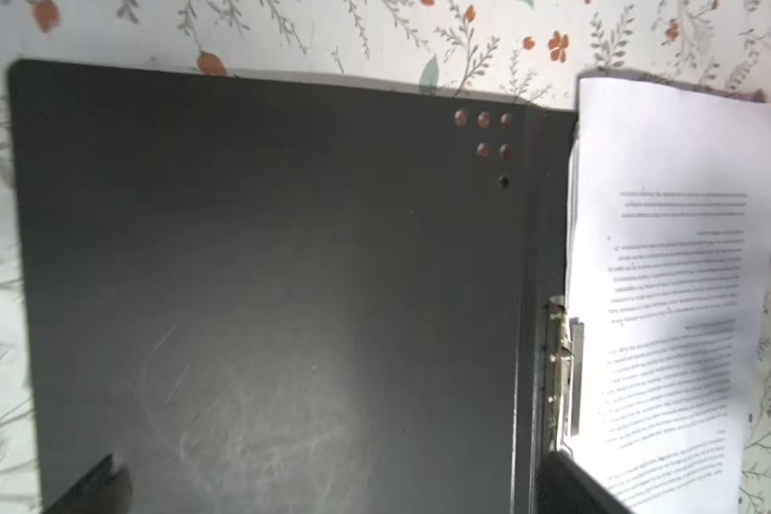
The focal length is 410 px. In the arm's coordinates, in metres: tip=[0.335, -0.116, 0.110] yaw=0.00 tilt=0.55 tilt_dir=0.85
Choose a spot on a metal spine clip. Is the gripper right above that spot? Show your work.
Metal spine clip: pixel (567, 330)
Spot straight below the gripper: (248, 354)
Gap right in the image ≈ 0.195 m
Gap up in the image ≈ -0.010 m (measured parallel to the ground, though from here the point appears above the landing spot)
Image right, in the arm's axes = (cos(yaw), sin(yaw)) = (cos(0.00), sin(0.00)) = (1.000, 0.000)
Image up, in the arm's axes = (-sin(yaw), cos(yaw)) = (0.000, 1.000)
Move = gap right × image right + gap up × image up = 0.195 × (1.000, 0.000) + (-0.010) × (0.000, 1.000) = (0.195, -0.010) m
Target = tip + move = (0.335, -0.116) + (0.195, -0.010) = (0.530, -0.126) m
Distance to move = √(0.195² + (-0.010)²) = 0.195 m
Lined up (within 0.02 m)? 0.195 ≥ 0.02, so no
